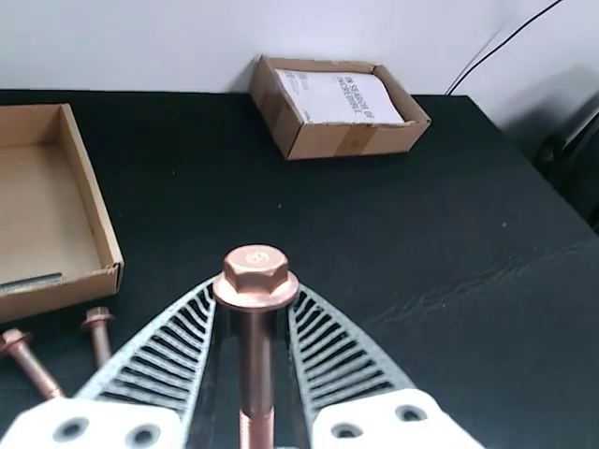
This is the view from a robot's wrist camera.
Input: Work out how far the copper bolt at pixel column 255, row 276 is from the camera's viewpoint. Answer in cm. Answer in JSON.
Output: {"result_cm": 11.0}
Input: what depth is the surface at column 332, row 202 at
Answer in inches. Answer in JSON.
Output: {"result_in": 18.2}
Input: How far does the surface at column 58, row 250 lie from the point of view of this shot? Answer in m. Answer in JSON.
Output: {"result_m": 0.310}
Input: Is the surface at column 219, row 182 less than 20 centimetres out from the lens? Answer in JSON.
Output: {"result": false}
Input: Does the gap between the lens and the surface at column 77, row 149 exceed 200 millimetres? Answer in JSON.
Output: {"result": true}
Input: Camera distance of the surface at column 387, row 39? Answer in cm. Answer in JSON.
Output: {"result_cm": 56.9}
